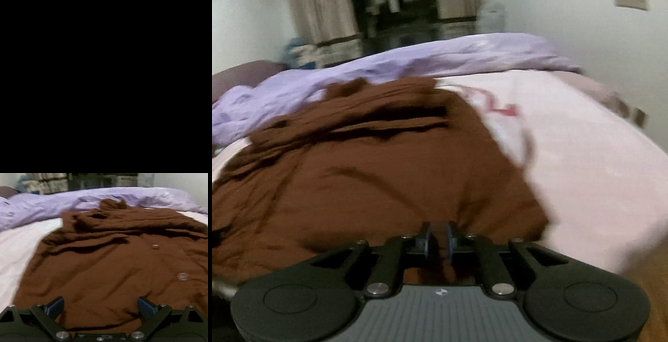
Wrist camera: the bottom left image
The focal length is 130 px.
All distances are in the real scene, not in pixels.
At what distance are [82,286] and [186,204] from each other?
851mm

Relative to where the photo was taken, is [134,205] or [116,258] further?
[134,205]

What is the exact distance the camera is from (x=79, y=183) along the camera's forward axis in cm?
296.4

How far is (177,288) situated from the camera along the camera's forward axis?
0.153 m

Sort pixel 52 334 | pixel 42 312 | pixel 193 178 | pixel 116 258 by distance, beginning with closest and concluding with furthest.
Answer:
1. pixel 52 334
2. pixel 42 312
3. pixel 116 258
4. pixel 193 178

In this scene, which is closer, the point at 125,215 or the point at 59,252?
the point at 59,252

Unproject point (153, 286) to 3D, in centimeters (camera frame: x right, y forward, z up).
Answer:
(6.6, 16.1, -3.8)

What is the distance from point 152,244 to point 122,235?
6.6 centimetres

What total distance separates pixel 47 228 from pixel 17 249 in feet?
0.522

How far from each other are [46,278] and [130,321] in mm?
137

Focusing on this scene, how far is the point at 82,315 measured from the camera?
135mm

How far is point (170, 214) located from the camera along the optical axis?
34.0 cm

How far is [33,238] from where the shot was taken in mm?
384

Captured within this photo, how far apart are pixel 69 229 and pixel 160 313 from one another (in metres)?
0.284

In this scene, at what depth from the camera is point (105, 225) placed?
307mm

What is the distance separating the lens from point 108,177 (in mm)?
2942

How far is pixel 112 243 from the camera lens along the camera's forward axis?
0.874ft

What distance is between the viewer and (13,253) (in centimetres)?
31.3

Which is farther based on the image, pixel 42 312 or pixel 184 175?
pixel 184 175

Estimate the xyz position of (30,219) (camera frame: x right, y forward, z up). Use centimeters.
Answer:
(-36.5, 55.1, 20.1)

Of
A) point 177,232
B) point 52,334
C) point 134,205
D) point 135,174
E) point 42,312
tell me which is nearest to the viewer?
point 52,334

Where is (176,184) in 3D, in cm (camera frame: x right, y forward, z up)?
(115.9, 156.0, 118.9)

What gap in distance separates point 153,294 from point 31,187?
2.644 meters
